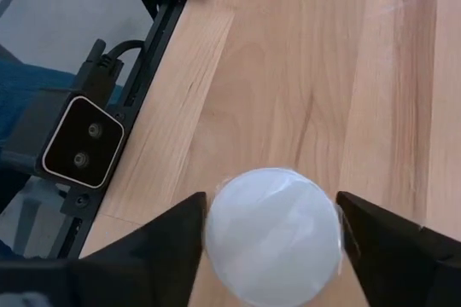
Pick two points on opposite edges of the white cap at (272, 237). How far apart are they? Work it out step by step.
Real size: about 4.4 cm
Edges: (205, 237), (341, 237)
Size in the image = 341 - 205 = 136 px
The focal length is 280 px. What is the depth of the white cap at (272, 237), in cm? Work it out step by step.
Distance = focal length * real size / size in the image = 280 * 4.4 / 136 = 9.1 cm
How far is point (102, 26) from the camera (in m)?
1.287
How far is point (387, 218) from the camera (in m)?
0.079
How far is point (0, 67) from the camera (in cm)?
45.3
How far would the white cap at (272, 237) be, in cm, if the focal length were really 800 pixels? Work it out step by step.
Distance = focal length * real size / size in the image = 800 * 4.4 / 136 = 25.9 cm
